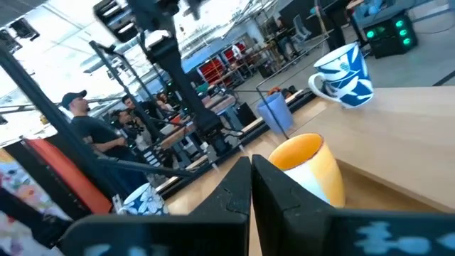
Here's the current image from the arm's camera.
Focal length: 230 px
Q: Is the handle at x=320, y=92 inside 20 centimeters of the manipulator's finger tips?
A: no
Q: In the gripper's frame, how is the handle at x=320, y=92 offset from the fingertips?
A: Go 17.4 centimeters right, 4.2 centimeters down and 36.5 centimeters forward.
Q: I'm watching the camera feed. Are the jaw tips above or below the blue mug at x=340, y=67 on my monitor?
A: The jaw tips appear below the blue mug at x=340, y=67 in the image.
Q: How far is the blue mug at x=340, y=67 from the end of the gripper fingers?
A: Something like 40.5 centimeters.
